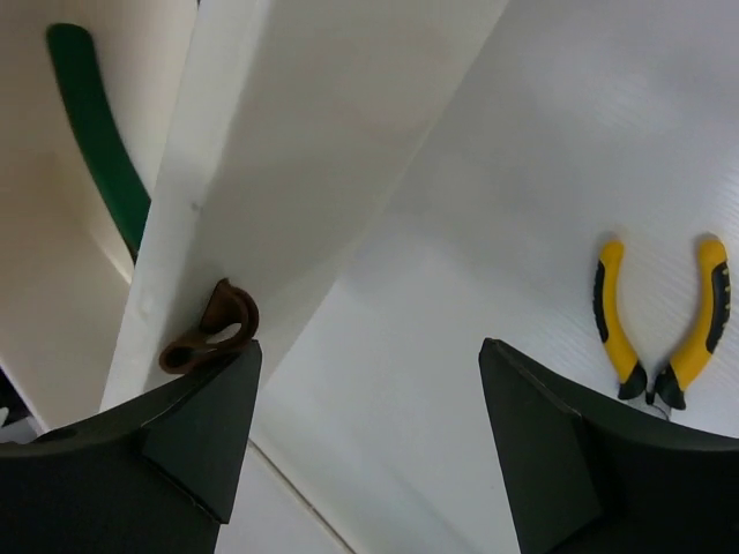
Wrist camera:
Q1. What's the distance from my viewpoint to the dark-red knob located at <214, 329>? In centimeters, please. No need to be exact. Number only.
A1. 13

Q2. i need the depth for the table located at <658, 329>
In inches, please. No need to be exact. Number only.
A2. 10

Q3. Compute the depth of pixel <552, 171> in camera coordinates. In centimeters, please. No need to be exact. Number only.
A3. 26

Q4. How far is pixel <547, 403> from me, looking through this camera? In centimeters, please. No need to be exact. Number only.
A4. 9

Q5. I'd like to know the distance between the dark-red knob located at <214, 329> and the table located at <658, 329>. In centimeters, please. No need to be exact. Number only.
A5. 24

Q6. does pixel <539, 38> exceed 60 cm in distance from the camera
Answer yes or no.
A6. No.

